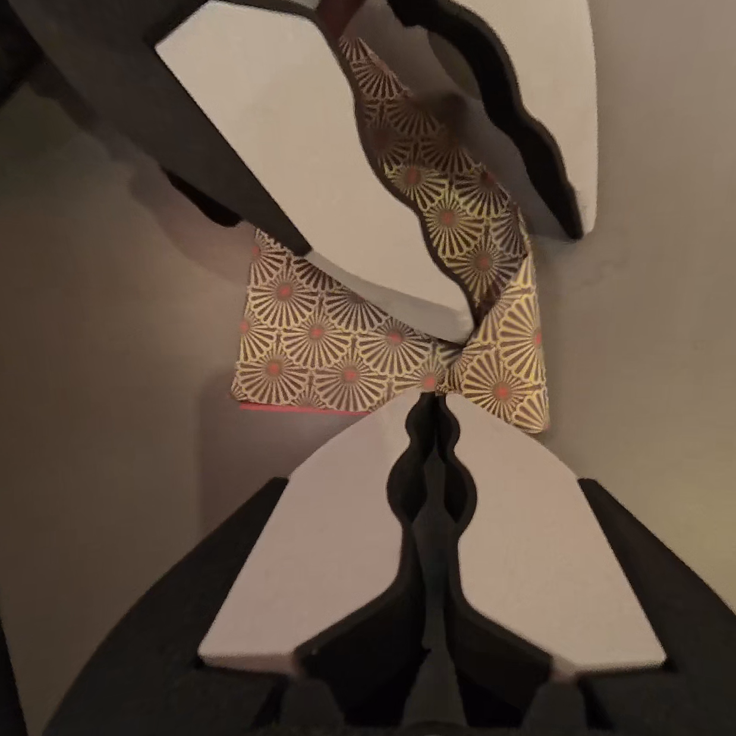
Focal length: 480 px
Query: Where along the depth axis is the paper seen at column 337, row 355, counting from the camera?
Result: ~0.16 metres
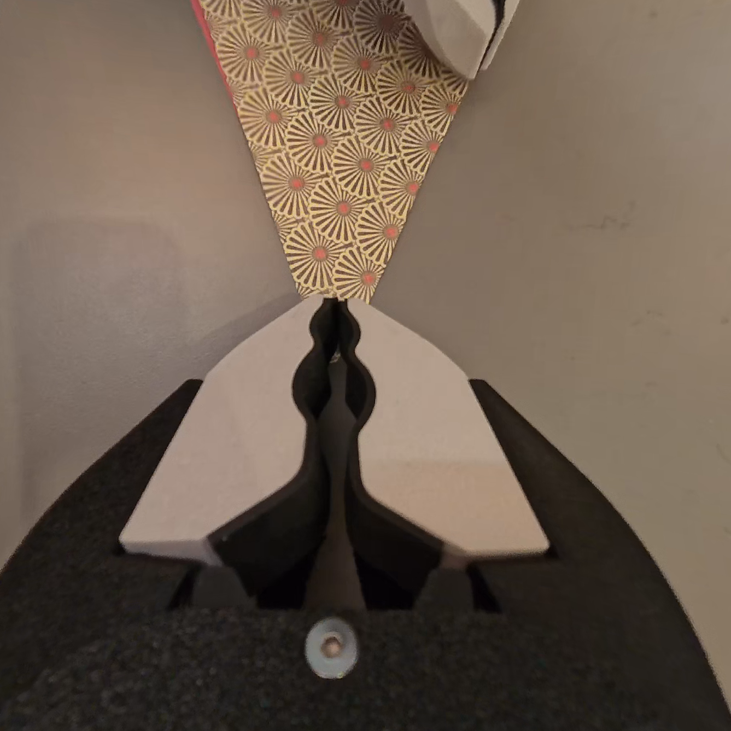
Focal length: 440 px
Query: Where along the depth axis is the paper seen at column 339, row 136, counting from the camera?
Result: ~0.15 metres
